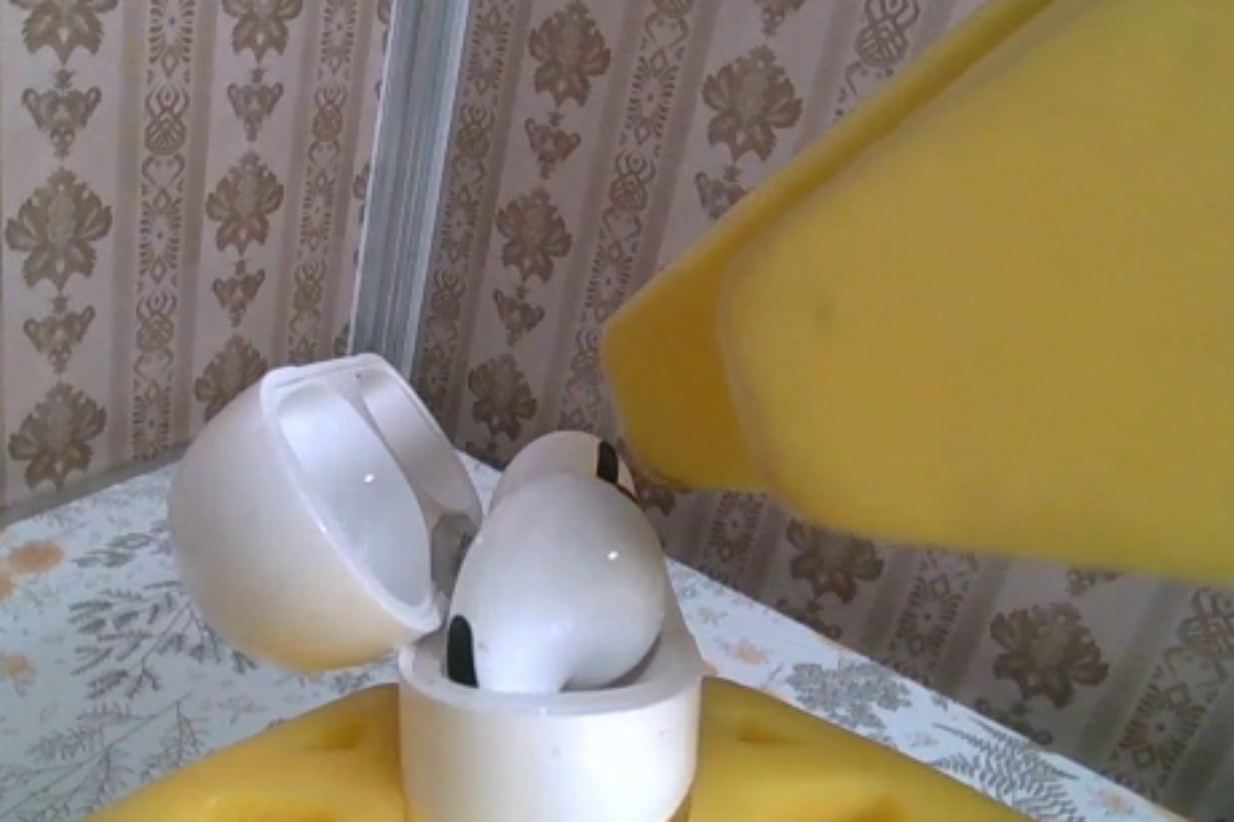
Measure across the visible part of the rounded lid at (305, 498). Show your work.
Real size ≈ 1.9 cm
Edge pixels: (233, 402), (411, 640)
Size in the image = √((411 - 233)² + (640 - 402)²) = 297 px
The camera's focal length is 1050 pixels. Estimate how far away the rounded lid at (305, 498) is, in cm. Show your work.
Depth = focal length × real size / size in the image = 1050 × 1.9 / 297 = 6.7 cm
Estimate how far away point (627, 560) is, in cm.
7.7
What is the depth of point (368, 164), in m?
0.815
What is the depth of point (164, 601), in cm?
56.7
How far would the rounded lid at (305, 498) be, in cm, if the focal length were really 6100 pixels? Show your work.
Depth = focal length × real size / size in the image = 6100 × 1.9 / 297 = 39.0 cm
